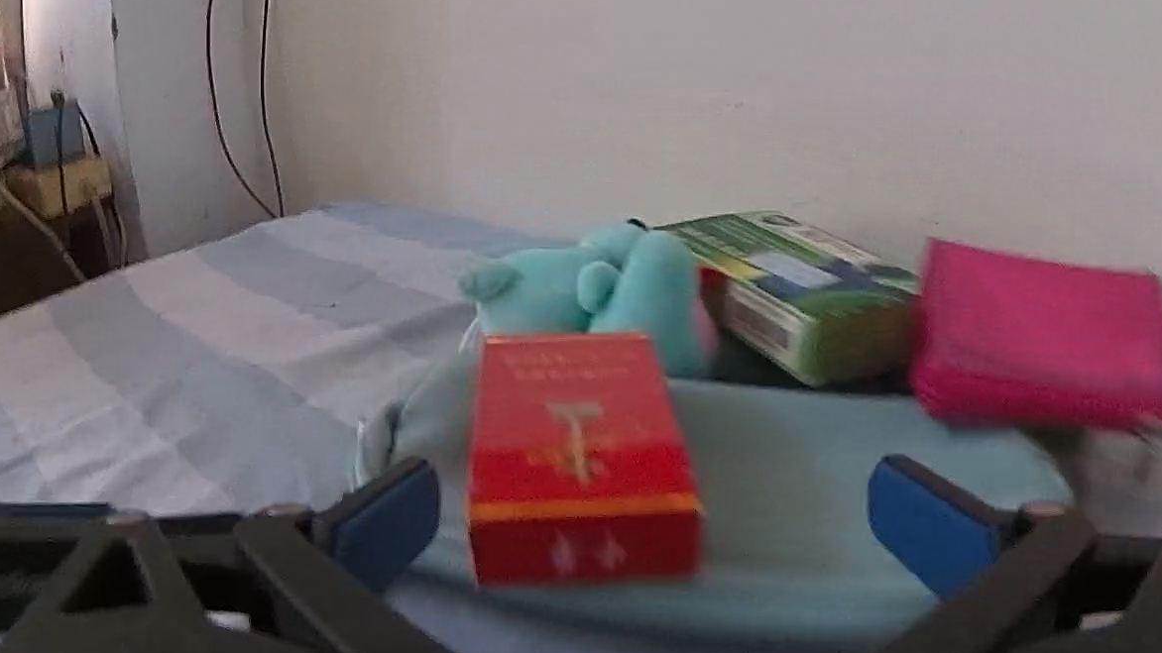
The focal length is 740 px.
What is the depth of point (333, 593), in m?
0.07
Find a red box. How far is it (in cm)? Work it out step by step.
Location: (582, 461)
Opposite edges: (467, 463), (690, 456)
Span in pixels = sqrt((690 - 467)**2 + (463 - 456)**2) = 223 px
True span ~ 5.7 cm
Distance = focal length * true span / span in pixels = 740 * 5.7 / 223 = 18.9 cm
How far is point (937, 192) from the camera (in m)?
0.37
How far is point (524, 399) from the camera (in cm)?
20.7
